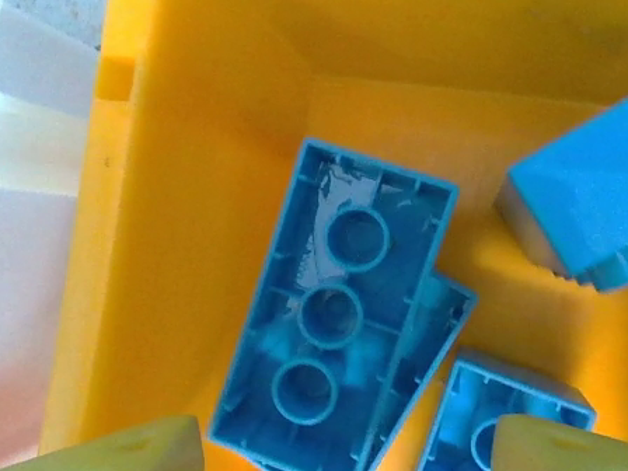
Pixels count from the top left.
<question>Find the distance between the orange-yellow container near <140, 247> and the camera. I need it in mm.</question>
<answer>94 mm</answer>
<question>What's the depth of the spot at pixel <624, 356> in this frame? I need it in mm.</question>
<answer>132 mm</answer>
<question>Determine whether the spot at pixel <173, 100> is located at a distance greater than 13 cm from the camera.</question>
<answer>nope</answer>
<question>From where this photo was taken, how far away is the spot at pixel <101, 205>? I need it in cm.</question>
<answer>8.8 cm</answer>
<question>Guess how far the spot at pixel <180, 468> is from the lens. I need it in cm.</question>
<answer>8.3 cm</answer>
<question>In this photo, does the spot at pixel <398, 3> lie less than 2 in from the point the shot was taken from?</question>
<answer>nope</answer>
